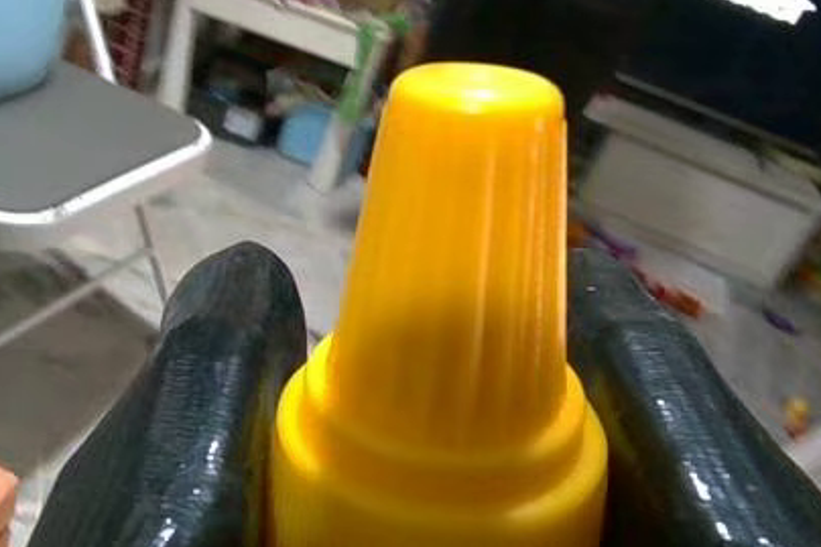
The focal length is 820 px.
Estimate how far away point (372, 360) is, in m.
0.06
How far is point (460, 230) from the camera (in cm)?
6.1
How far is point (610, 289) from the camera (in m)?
0.08
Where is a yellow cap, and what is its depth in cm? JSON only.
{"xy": [441, 442], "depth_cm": 6.1}
